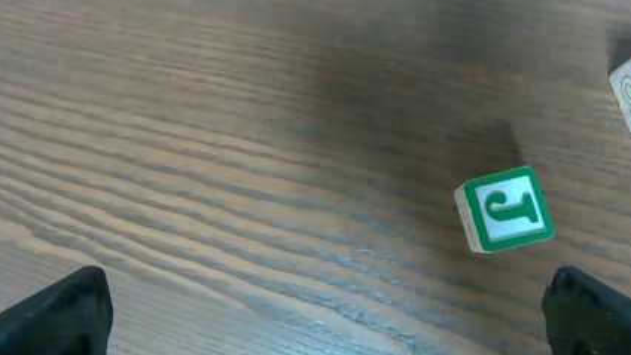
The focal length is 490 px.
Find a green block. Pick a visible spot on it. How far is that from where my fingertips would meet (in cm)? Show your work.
Where the fingertips would meet: at (318, 296), depth ≈ 9.5 cm
Green block: at (500, 199), depth ≈ 19.7 cm
Ahead = object depth − fingertip depth = 19.7 − 9.5 = 10.2 cm
Right of the fingertips ≈ 7.4 cm
Down from the fingertips ≈ -0.3 cm
Distance = √(ahead² + right² + down²) = √(10.2² + 7.4² + (-0.3)²) = 12.6 cm
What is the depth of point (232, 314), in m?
0.230
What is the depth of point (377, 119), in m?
0.242
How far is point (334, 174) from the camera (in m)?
0.239
